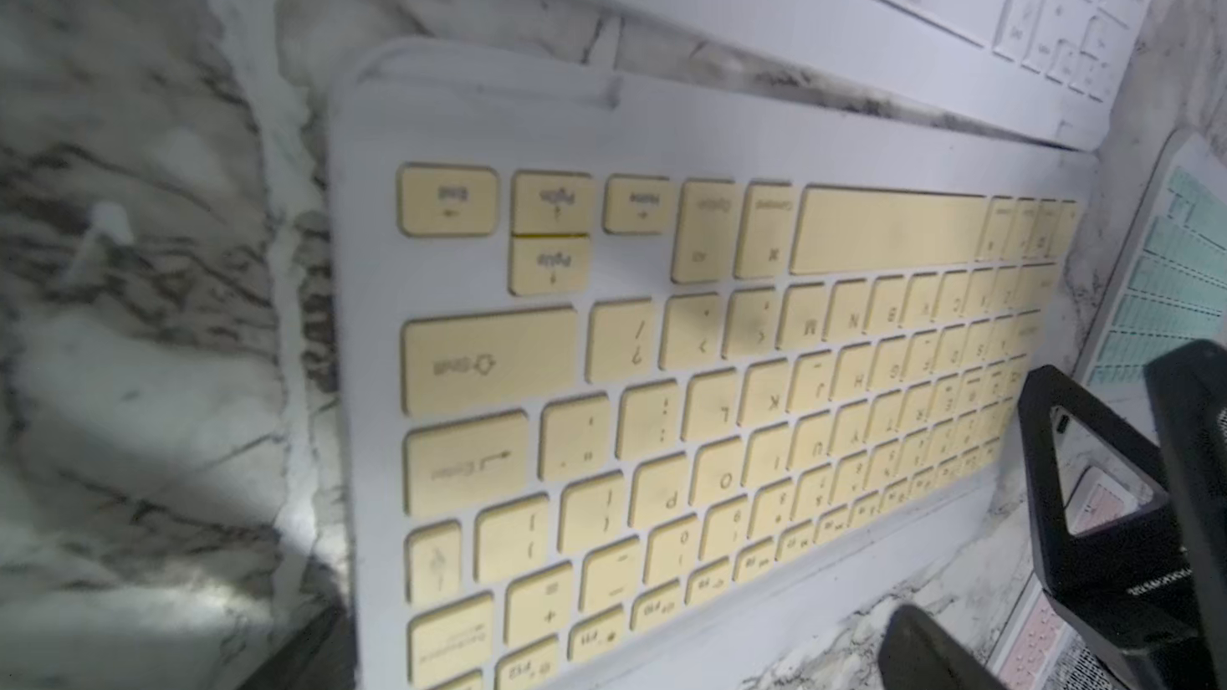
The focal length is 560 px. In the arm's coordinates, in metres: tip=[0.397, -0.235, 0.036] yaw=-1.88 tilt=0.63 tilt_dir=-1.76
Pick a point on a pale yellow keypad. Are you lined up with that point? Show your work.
Pale yellow keypad: at (447, 196)
Spot straight below the gripper: (549, 552)
Error right in the picture ≈ -0.012 m
Error up in the picture ≈ 0.068 m
Picture right, in the arm's axes = (cos(yaw), sin(yaw)) = (cos(-1.88), sin(-1.88)) = (-0.304, -0.953)
Picture up, in the arm's axes = (-sin(yaw), cos(yaw)) = (0.953, -0.304)
Move = error right × picture right + error up × picture up = -0.012 × (-0.304, -0.953) + 0.068 × (0.953, -0.304) = (0.068, -0.009) m
New position = tip + move = (0.397, -0.235) + (0.068, -0.009) = (0.465, -0.244) m
Distance to move = √(0.068² + (-0.009)²) = 0.069 m
Lined up (within 0.02 m)? 0.069 ≥ 0.02, so no
